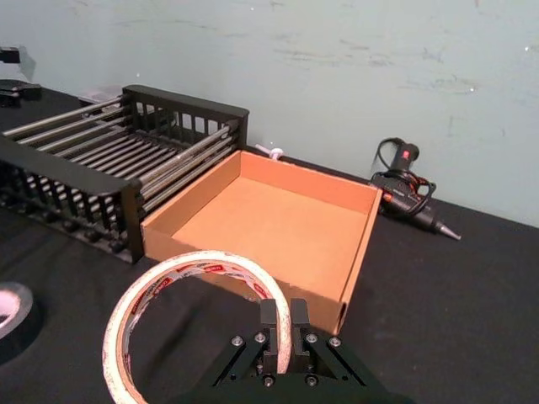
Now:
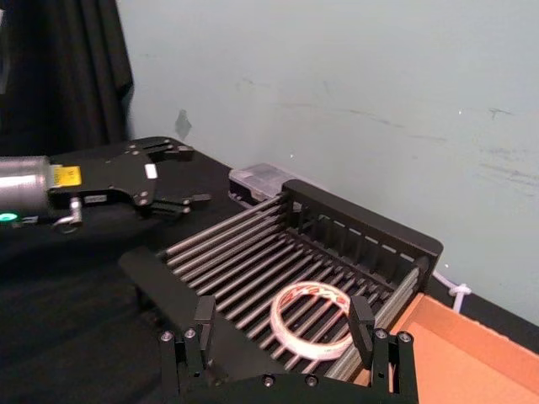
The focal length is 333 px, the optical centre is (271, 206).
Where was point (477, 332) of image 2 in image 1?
[277, 167]
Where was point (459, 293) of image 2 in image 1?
[274, 154]
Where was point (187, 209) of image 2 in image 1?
[16, 94]
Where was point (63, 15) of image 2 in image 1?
out of view
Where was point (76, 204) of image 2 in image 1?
out of view
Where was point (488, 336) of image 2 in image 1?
[284, 168]
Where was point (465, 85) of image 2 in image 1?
out of view
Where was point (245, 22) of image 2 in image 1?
out of view
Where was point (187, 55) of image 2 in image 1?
out of view
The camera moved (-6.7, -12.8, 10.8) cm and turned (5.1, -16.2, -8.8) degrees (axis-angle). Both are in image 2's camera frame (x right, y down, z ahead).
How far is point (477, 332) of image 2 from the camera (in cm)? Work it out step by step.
Same point in image 1: (277, 167)
Lens distortion: small
Corrected for the turn = (277, 167) rotated by (-5.1, 16.2, 8.8) degrees = (378, 205)
Disparity in y = 205 - 332 = -127 px
Pixels from centre = 205 - 206 = -1 px
Depth = (focal length · move down - pixels from centre · move ahead) / disparity = (333 · (-12.8) - (-1) · 10.8) / (-127) = (-4262.4 - (-10.8)) / (-127) = -4251.6 / (-127) = 33.5 cm
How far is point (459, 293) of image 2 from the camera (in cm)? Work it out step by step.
Same point in image 1: (274, 154)
Lens distortion: small
Corrected for the turn = (274, 154) rotated by (-5.1, 16.2, 8.8) degrees = (376, 191)
Disparity in y = 191 - 293 = -102 px
Pixels from centre = 191 - 206 = -15 px
Depth = (focal length · move down - pixels from centre · move ahead) / disparity = (333 · (-12.8) - (-15) · 10.8) / (-102) = (-4262.4 - (-162)) / (-102) = -4100.4 / (-102) = 40.2 cm
